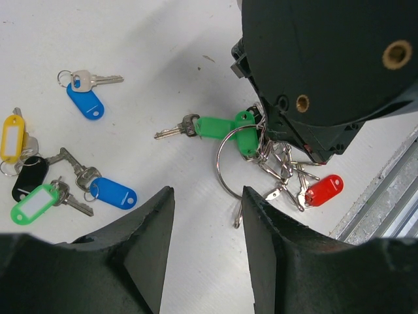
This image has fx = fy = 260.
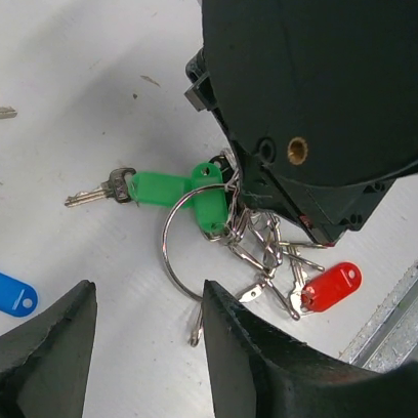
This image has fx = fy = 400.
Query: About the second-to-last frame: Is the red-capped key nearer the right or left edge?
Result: Right.
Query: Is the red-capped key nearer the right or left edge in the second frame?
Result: Right.
